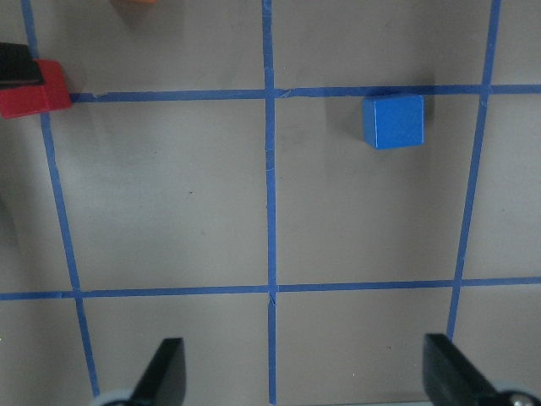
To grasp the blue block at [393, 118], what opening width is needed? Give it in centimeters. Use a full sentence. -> The blue block at [393, 118] is roughly 5.9 cm across.
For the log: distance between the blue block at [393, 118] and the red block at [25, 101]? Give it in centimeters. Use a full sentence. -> From the blue block at [393, 118] to the red block at [25, 101] it is 35.5 cm.
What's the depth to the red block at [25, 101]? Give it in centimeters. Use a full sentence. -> The red block at [25, 101] lies at roughly 37.3 cm from the camera.
